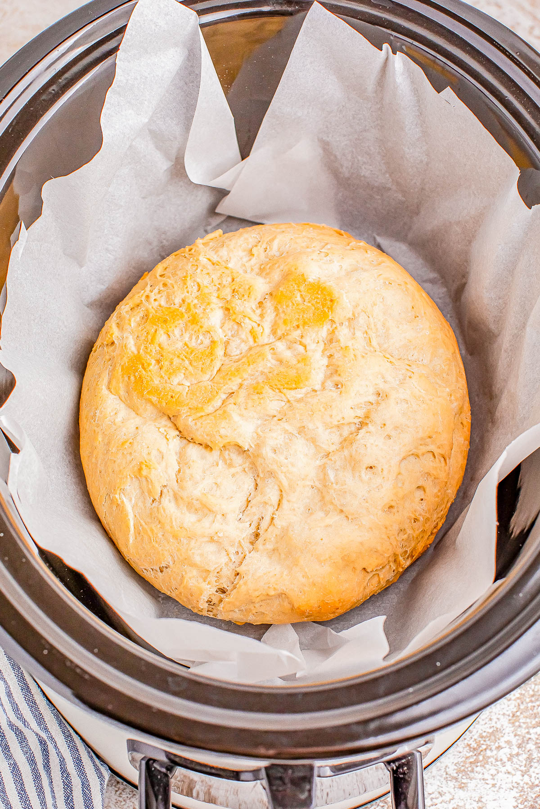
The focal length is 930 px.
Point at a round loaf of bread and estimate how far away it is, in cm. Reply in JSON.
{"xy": [274, 424], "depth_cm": 41.7}
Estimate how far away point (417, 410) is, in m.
0.423
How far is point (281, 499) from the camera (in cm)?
41.6
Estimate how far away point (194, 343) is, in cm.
44.1
